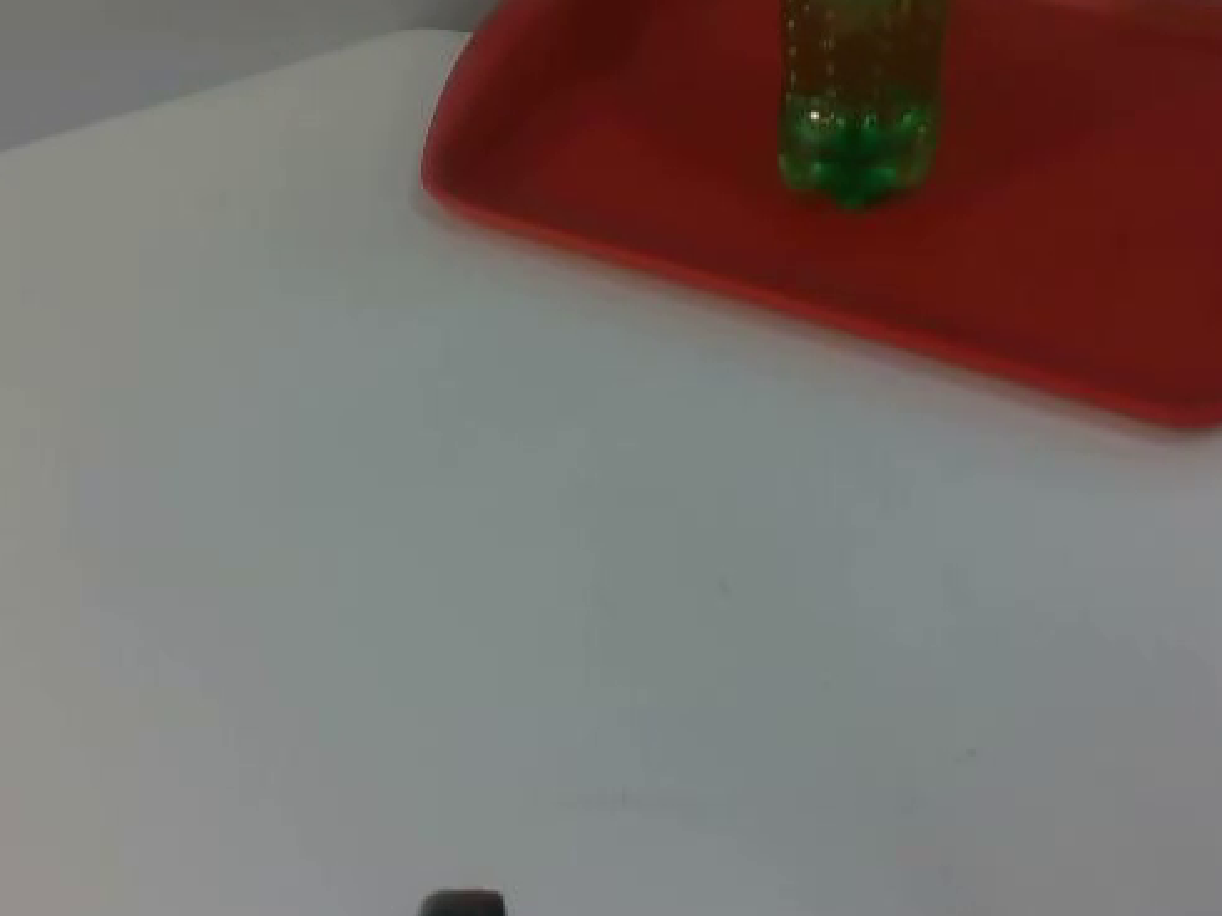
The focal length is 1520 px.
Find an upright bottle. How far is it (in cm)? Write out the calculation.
Pixel: (864, 78)
Edges: (782, 79), (939, 79)
Apparent span = 939 − 782 = 157 px
Actual span ≈ 5.9 cm
Distance = focal length × actual span / apparent span = 1520 × 5.9 / 157 = 57.1 cm
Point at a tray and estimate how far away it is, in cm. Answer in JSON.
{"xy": [1133, 299], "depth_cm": 56.7}
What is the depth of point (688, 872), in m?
0.439
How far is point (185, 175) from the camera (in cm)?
68.6
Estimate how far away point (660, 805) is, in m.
0.454
